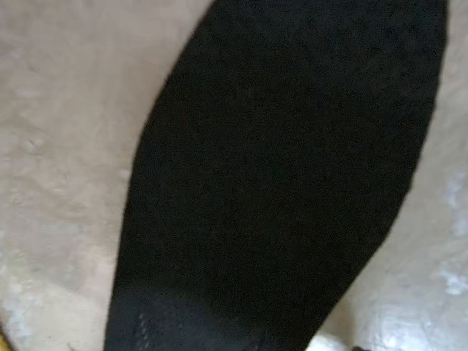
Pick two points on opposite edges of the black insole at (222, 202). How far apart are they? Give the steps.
Actual span ~ 8.4 cm
Edge pixels: (132, 174), (375, 250)
Apparent span = sqrt((375 - 132)**2 + (250 - 174)**2) = 255 px
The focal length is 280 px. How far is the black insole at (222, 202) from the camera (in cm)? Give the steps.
Distance from the camera = focal length * actual span / apparent span = 280 * 8.4 / 255 = 9.2 cm
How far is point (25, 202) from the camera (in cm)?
11.0
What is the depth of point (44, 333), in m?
0.12
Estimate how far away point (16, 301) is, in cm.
12.4
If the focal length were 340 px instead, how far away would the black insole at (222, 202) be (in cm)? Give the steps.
Distance from the camera = focal length * actual span / apparent span = 340 * 8.4 / 255 = 11.2 cm
